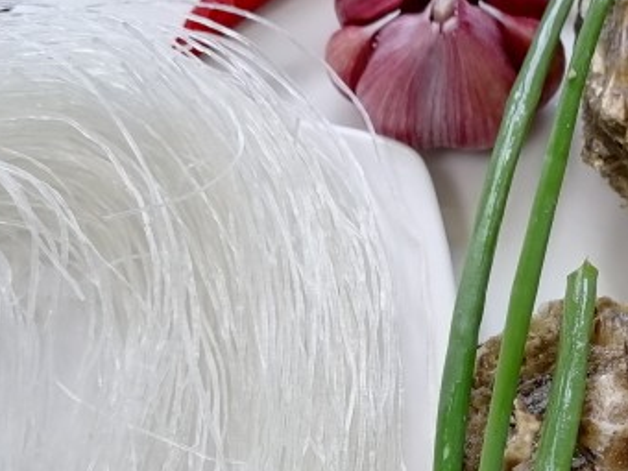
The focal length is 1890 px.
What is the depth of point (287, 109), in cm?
40.6
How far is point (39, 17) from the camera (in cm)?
40.1
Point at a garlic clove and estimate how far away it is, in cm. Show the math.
Location: (438, 76)
Opposite edges: (381, 132), (495, 19)
Span in the image = √((495 - 381)² + (132 - 19)²) = 161 px
True span ≈ 3.4 cm
Distance = focal length · true span / span in the image = 1890 · 3.4 / 161 = 39.9 cm
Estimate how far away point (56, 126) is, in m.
0.399
